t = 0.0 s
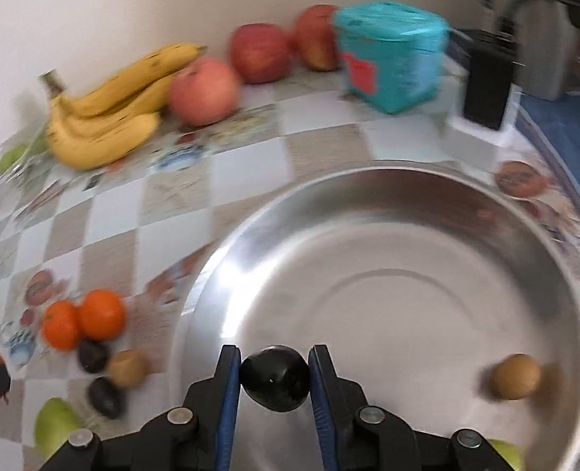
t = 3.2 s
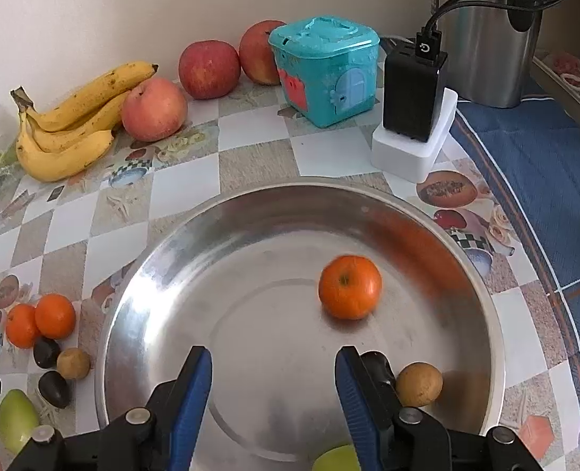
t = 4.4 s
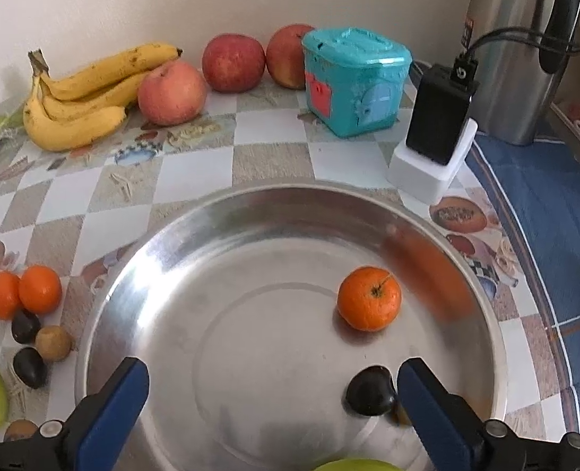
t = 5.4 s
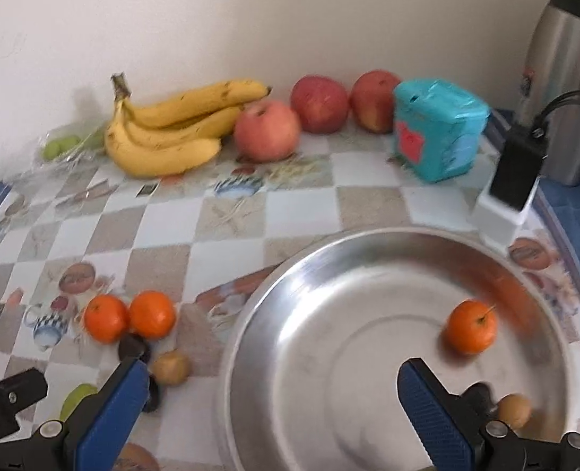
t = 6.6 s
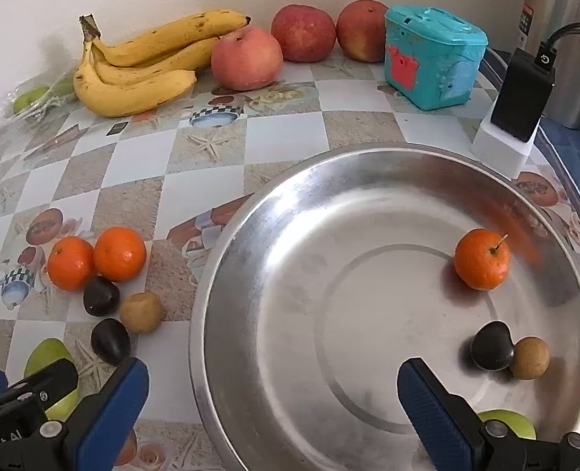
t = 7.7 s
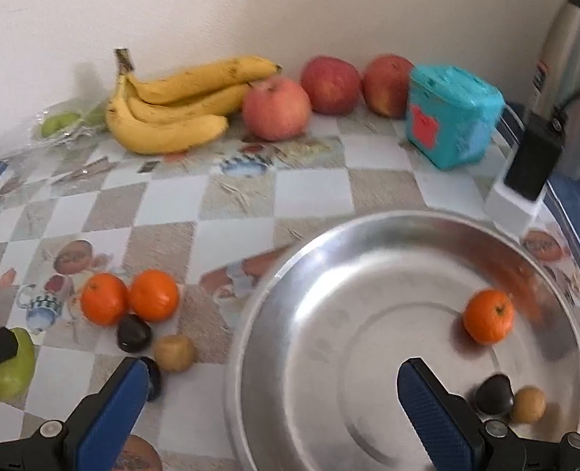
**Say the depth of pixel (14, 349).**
approximately 0.13 m

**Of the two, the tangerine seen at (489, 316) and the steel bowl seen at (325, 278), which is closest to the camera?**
the tangerine

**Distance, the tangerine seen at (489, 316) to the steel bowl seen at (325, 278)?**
approximately 0.11 m

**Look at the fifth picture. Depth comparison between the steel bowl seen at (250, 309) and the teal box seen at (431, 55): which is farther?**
the teal box

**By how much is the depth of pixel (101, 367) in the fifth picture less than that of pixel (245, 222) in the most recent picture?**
0.10 m

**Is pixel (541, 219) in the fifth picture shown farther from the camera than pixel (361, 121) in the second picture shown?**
no

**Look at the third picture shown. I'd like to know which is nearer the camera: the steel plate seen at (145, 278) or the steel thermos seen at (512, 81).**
the steel plate

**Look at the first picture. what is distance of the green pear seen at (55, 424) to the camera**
approximately 0.14 m

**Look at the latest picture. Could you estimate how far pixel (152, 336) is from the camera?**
approximately 0.21 m

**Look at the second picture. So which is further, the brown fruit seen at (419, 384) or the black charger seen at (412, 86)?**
the black charger

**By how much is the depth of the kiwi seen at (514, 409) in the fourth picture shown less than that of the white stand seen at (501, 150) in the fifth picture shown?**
0.08 m

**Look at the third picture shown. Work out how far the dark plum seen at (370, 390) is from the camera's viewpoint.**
approximately 0.15 m

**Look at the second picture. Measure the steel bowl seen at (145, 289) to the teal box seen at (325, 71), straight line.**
approximately 0.21 m

